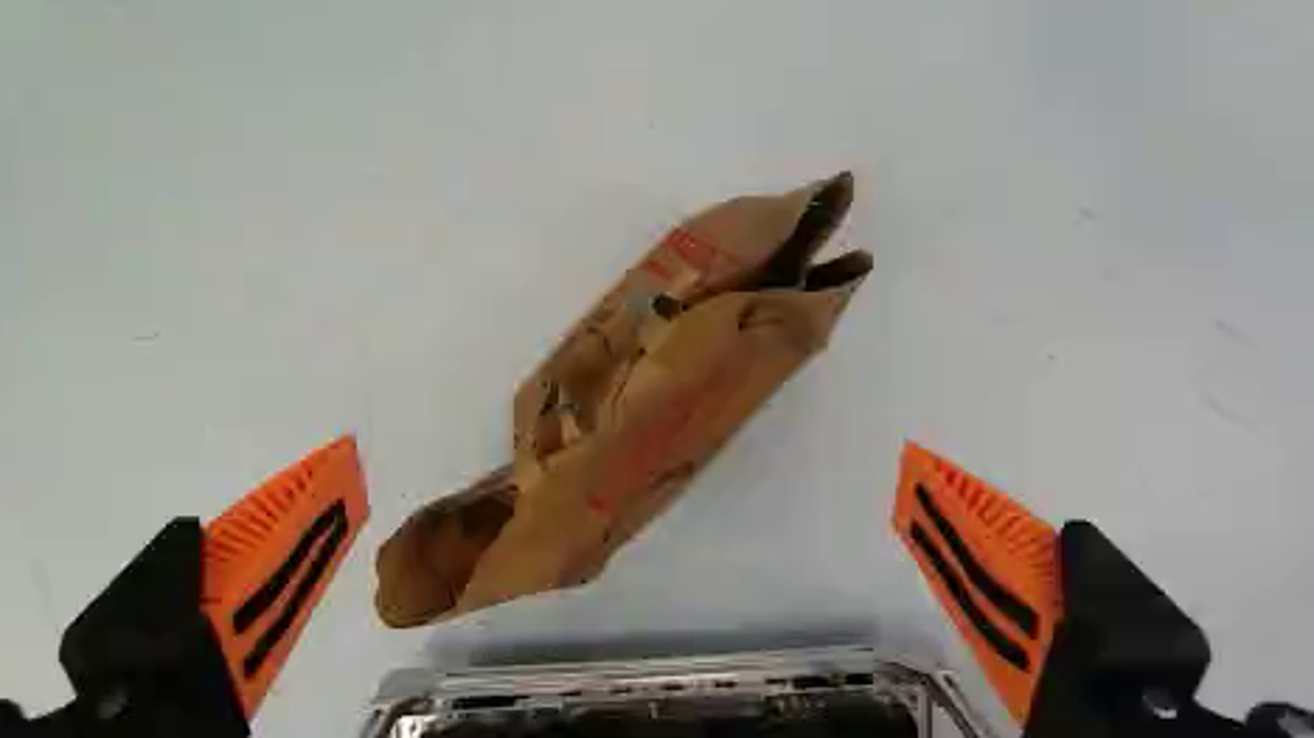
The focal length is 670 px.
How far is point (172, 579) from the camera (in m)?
0.122
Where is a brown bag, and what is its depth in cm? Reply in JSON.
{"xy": [706, 326], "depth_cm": 42.0}
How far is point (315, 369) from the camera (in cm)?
71.5
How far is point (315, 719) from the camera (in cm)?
74.9
